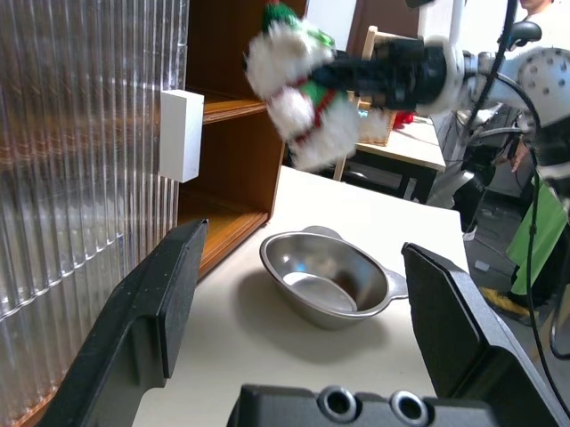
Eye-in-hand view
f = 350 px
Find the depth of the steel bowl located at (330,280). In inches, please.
15.8 in.
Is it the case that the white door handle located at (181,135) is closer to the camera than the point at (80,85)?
No.
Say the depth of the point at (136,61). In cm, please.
17.8 cm.
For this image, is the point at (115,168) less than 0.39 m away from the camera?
Yes.
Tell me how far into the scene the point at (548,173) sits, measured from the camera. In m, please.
0.320 m.
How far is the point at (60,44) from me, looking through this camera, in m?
0.138 m.
